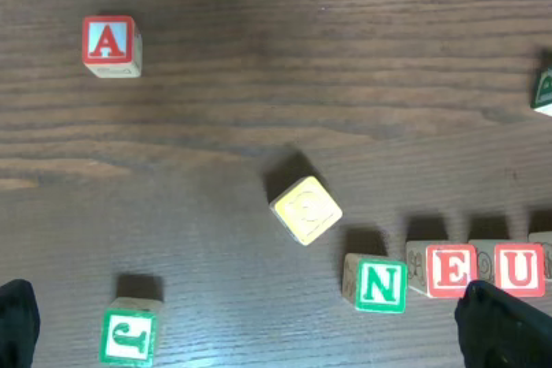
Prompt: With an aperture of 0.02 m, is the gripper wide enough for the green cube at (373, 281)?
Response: no

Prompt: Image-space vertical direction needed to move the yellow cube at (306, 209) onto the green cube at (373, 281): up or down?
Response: down

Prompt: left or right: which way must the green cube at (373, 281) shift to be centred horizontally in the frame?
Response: left

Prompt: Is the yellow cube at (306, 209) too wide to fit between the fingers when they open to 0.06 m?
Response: no

